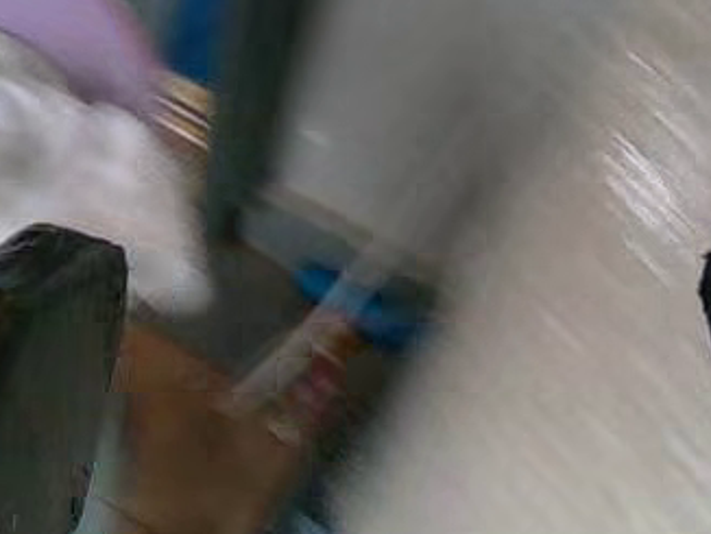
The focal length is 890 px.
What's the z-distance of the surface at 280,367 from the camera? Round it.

95 cm

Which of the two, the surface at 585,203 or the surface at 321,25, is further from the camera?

The surface at 321,25

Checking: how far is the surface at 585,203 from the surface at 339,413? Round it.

73 cm

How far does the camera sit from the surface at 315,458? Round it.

89 cm

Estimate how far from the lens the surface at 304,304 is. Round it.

101 cm

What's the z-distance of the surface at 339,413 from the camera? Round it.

91 cm

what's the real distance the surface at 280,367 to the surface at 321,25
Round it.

36 cm

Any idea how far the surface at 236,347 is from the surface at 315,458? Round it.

17 cm

